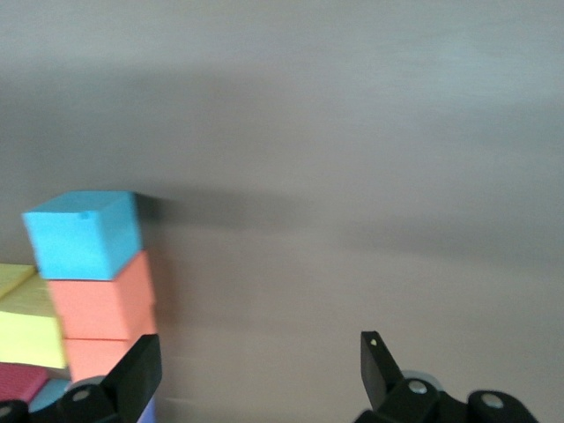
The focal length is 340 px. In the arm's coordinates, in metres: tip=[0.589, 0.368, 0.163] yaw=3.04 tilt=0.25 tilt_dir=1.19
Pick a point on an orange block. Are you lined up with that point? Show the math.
Orange block: at (94, 308)
Where the gripper would land: (282, 214)
Error right in the image ≈ -0.159 m
Error up in the image ≈ -0.064 m
Image right, in the arm's axes = (cos(yaw), sin(yaw)) = (cos(3.04), sin(3.04)) = (-0.995, 0.101)
Image up, in the arm's axes = (-sin(yaw), cos(yaw)) = (-0.101, -0.995)
Move = error right × image right + error up × image up = -0.159 × (-0.995, 0.101) + (-0.064) × (-0.101, -0.995) = (0.165, 0.048) m
Target = tip + move = (0.589, 0.368) + (0.165, 0.048) = (0.754, 0.416) m
Distance to move = √(0.165² + 0.048²) = 0.172 m
Lined up (within 0.02 m)? 0.172 ≥ 0.02, so no
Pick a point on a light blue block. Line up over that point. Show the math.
Light blue block: at (85, 235)
Where the gripper would land: (282, 214)
Error right in the image ≈ -0.152 m
Error up in the image ≈ 0.005 m (as if seen from straight overhead; perspective puts the point's pixel below the landing spot)
Image right, in the arm's axes = (cos(yaw), sin(yaw)) = (cos(3.04), sin(3.04)) = (-0.995, 0.101)
Image up, in the arm's axes = (-sin(yaw), cos(yaw)) = (-0.101, -0.995)
Move = error right × image right + error up × image up = -0.152 × (-0.995, 0.101) + 0.005 × (-0.101, -0.995) = (0.151, -0.020) m
Target = tip + move = (0.589, 0.368) + (0.151, -0.020) = (0.740, 0.348) m
Distance to move = √(0.151² + (-0.020)²) = 0.152 m
Lined up to begin with (within 0.02 m)? 0.152 ≥ 0.02, so no
